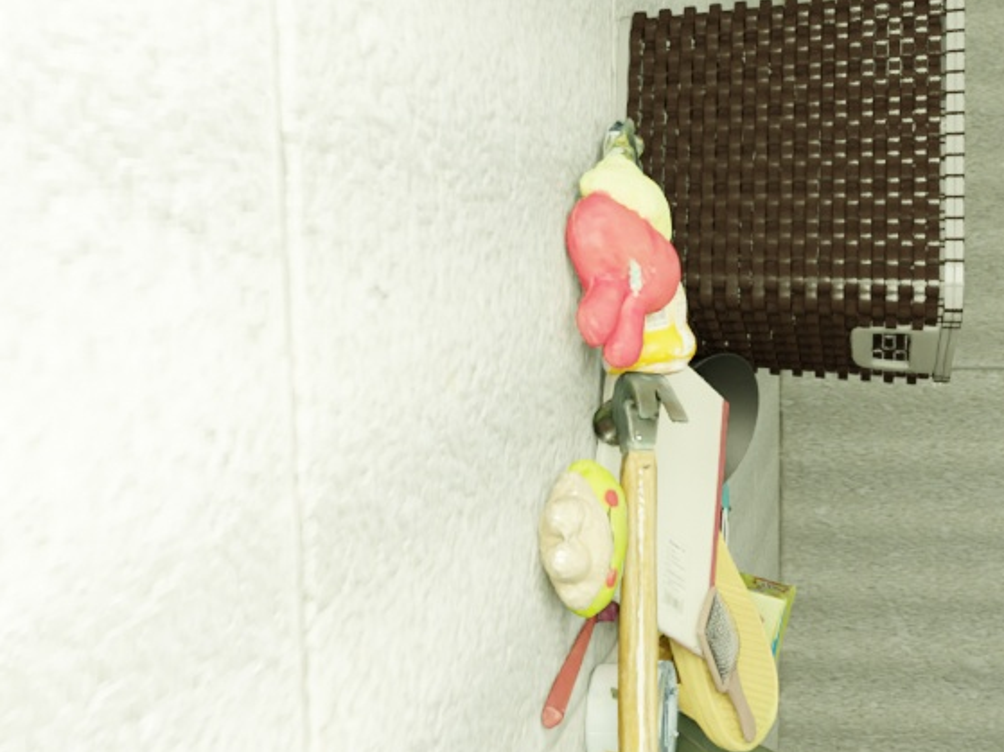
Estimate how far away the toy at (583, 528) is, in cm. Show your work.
Edges: (590, 459), (578, 616)
Real span across the view ≈ 9.0 cm
Apparent span = √((590 − 578)² + (616 − 459)²) = 157 px
Focal length ≈ 1650 px
Distance = focal length × real span ÷ apparent span = 1650 × 9.0 ÷ 157 = 94.6 cm
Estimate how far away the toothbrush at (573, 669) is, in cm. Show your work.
Edges: (611, 601), (544, 727)
Real span across the view ≈ 8.8 cm
Apparent span = √((611 − 544)² + (727 − 601)²) = 143 px
Distance = focal length × real span ÷ apparent span = 1650 × 8.8 ÷ 143 = 101.5 cm
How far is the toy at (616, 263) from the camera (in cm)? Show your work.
Edges: (610, 155), (638, 366)
Real span across the view ≈ 13.0 cm
Apparent span = √((638 − 610)² + (366 − 155)²) = 213 px
Distance = focal length × real span ÷ apparent span = 1650 × 13.0 ÷ 213 = 100.7 cm
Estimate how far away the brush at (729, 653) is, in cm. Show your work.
Edges: (724, 579), (747, 750)
Real span across the view ≈ 12.4 cm
Apparent span = √((747 − 724)² + (750 − 579)²) = 173 px
Distance = focal length × real span ÷ apparent span = 1650 × 12.4 ÷ 173 = 118.3 cm
